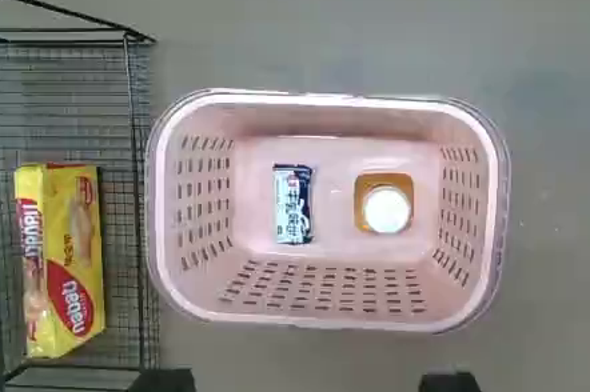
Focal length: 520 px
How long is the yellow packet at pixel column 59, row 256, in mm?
203 mm
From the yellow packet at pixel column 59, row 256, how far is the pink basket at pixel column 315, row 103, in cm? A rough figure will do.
33 cm
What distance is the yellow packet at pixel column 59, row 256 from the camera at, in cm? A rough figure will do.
54 cm
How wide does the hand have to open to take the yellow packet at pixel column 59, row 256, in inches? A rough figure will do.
4 in
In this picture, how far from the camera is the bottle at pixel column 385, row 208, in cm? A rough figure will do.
43 cm
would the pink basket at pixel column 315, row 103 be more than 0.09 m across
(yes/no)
Yes
